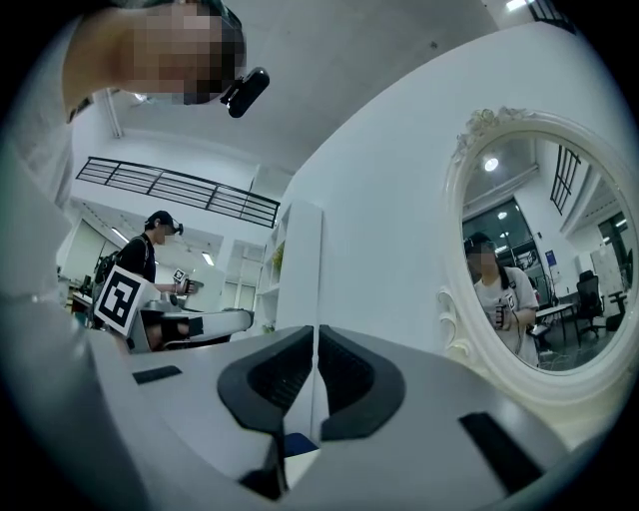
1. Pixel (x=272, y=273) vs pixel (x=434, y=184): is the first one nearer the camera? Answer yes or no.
no
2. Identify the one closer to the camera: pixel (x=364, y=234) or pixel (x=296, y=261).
pixel (x=364, y=234)
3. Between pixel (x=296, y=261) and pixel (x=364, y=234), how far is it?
43.5 cm
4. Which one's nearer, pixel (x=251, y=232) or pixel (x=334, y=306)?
pixel (x=334, y=306)
